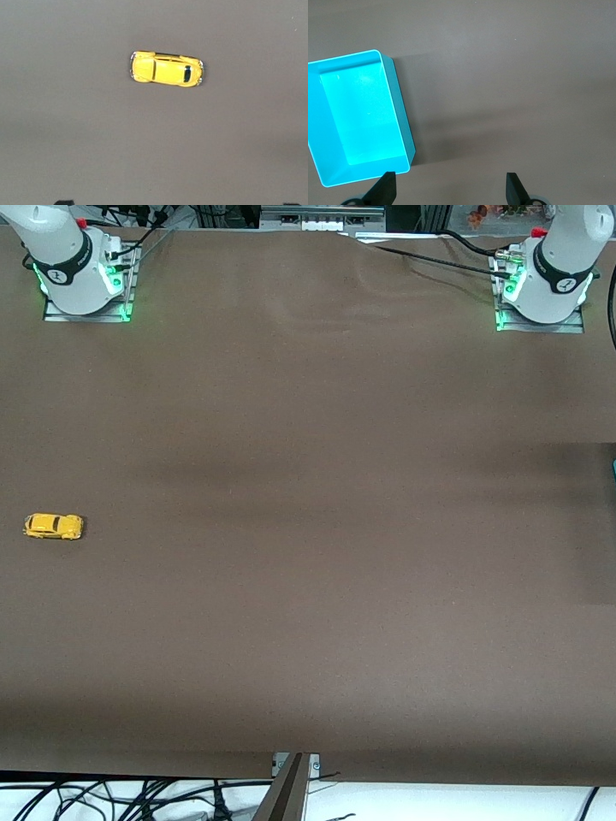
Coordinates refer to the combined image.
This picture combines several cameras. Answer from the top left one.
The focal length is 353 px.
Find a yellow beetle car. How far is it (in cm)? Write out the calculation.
Position in the image: (166, 69)
Opposite edges: (131, 65), (202, 73)
Apparent size = √((202 − 131)² + (73 − 65)²) = 71 px
True size ≈ 10.9 cm
Depth = focal length × true size / apparent size = 353 × 10.9 / 71 = 54.2 cm
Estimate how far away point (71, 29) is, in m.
0.544
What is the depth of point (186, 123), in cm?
57.2
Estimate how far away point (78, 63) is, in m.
0.555
